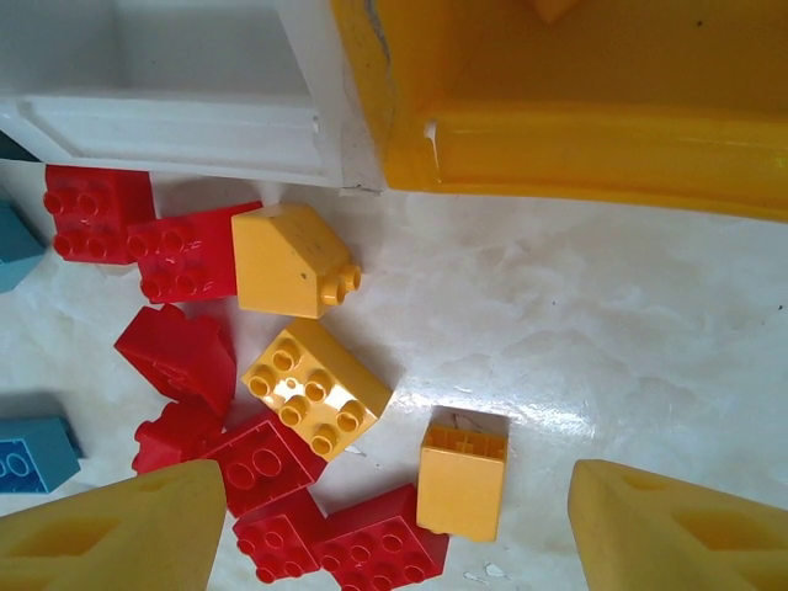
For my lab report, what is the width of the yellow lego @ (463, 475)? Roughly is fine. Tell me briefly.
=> Best guess: 31 millimeters.
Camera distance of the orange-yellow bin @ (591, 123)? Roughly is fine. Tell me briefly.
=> 107 millimeters from the camera.
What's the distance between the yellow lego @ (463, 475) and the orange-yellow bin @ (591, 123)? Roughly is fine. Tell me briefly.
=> About 128 millimeters.
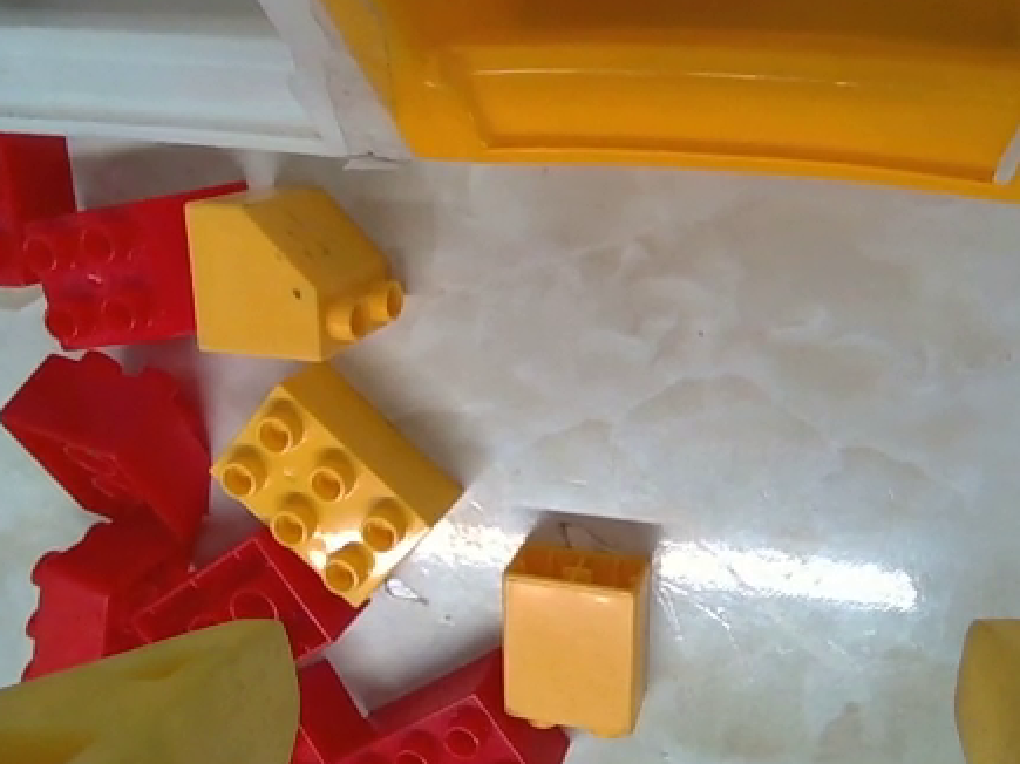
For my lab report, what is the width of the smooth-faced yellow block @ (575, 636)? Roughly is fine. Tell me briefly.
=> Best guess: 33 millimeters.
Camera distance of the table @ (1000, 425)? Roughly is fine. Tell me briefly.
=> 192 millimeters from the camera.
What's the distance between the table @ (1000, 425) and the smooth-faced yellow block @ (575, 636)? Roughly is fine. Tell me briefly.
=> About 104 millimeters.
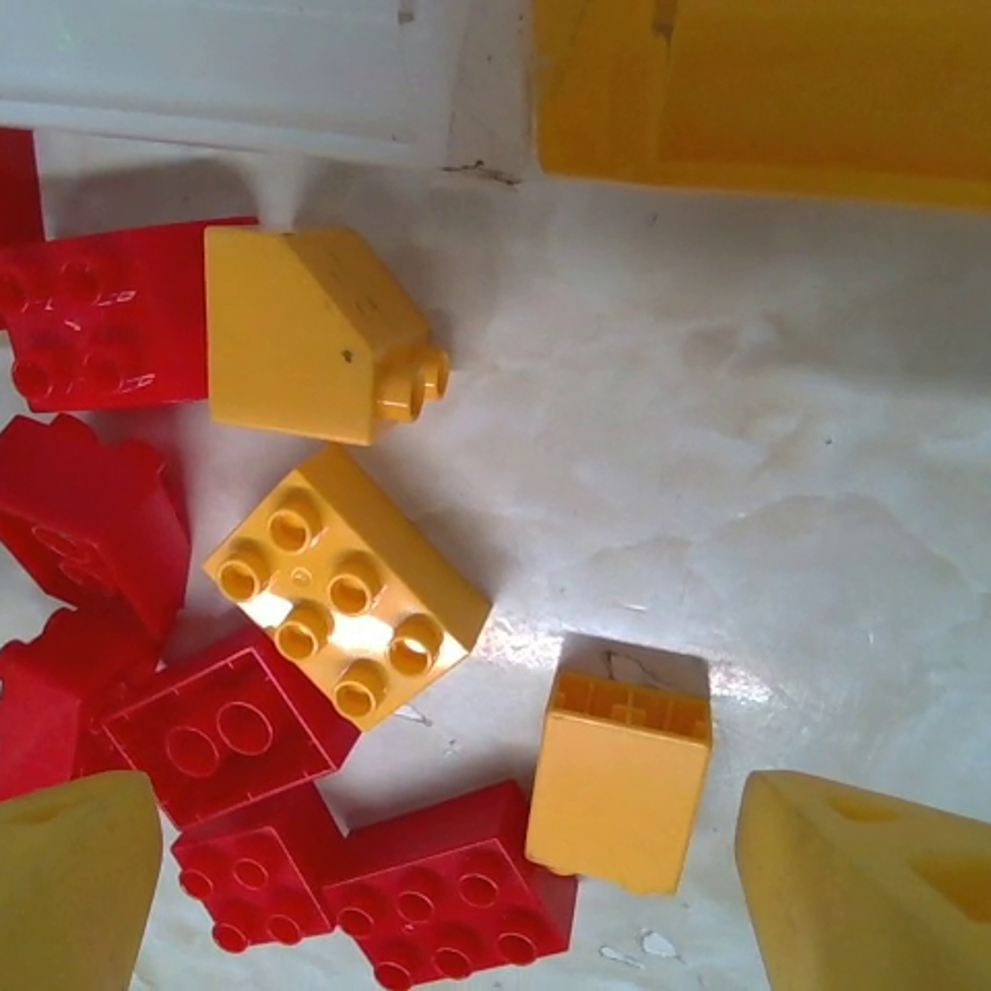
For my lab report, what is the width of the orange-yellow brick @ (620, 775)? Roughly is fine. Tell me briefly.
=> Best guess: 31 millimeters.
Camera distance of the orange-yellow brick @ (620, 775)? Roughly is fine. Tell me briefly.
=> 157 millimeters from the camera.
